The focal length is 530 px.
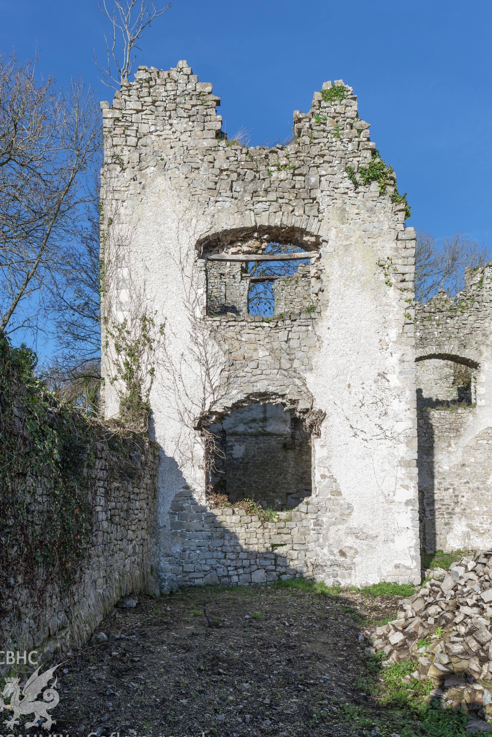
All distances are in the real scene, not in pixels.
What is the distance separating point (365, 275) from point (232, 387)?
288 centimetres

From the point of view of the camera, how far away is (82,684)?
3991mm

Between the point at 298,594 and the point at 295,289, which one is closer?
the point at 298,594

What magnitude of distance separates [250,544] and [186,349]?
3.21 meters

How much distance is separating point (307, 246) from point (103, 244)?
344 centimetres

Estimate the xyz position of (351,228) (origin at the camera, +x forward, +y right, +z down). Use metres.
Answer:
(8.80, 1.76, -2.34)

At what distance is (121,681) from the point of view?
165 inches

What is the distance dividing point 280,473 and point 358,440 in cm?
550

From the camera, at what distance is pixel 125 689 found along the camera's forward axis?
4055 millimetres

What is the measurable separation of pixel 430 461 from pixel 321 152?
7.16 metres

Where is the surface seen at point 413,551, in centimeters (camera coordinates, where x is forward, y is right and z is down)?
(825, 260, 285)

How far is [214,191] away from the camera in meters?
8.73

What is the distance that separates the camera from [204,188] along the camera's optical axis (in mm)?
8718

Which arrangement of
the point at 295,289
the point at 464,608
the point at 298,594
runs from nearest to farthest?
the point at 464,608 → the point at 298,594 → the point at 295,289

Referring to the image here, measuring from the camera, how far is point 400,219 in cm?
879

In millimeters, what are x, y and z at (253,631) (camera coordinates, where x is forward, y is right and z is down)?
(6003, 81, 2971)

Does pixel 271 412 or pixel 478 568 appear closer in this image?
pixel 478 568

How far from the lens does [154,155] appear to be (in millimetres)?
8820

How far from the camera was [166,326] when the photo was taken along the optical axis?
8.56m

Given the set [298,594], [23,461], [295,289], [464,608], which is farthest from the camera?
[295,289]

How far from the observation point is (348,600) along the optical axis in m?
7.64

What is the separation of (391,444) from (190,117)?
633cm

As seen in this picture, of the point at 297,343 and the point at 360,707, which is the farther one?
the point at 297,343
